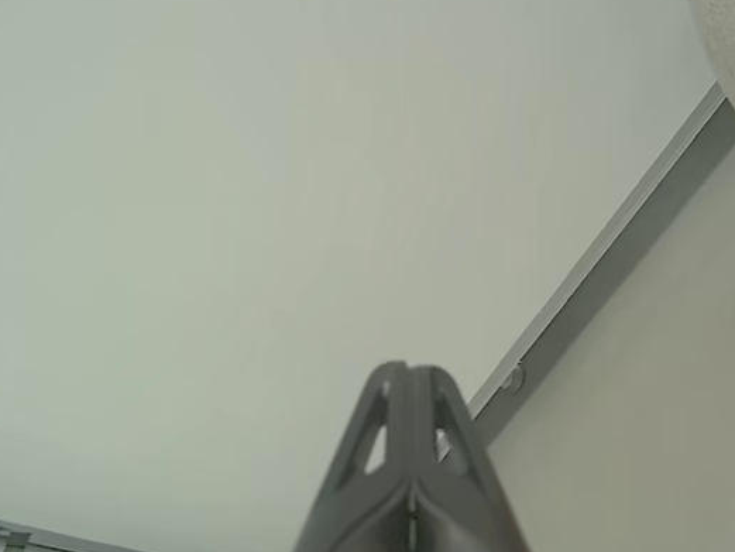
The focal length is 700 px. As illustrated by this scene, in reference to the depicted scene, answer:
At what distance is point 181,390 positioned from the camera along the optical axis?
0.727 m

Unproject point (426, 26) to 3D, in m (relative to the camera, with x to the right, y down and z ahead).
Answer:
(0.049, -0.203, 0.578)

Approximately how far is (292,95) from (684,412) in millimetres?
446

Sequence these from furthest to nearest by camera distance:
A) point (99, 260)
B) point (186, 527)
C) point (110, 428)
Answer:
point (186, 527) > point (110, 428) > point (99, 260)

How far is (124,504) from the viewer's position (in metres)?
0.800

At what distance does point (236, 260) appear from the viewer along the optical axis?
2.168ft

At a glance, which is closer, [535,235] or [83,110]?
[83,110]

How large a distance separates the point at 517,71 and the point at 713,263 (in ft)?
0.860

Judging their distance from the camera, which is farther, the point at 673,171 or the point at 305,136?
the point at 673,171

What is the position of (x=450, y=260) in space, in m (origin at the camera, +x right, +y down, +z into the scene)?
(0.084, -0.014, 0.690)

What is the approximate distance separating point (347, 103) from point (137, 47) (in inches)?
6.78

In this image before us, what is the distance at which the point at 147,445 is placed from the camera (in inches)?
29.88

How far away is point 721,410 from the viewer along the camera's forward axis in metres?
0.578

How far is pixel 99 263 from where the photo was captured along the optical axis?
64.3cm

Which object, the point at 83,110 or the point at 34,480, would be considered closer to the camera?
the point at 83,110

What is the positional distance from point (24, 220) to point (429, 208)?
1.183 ft

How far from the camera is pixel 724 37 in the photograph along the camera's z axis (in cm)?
30.9

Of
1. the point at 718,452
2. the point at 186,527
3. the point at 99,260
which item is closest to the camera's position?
the point at 718,452

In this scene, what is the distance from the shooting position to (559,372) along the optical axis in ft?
2.607

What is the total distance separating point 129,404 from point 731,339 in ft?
1.946

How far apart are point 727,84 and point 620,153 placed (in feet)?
1.030

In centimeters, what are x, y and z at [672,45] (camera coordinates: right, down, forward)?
(26.6, -20.0, 60.8)

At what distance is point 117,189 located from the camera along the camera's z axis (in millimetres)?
611
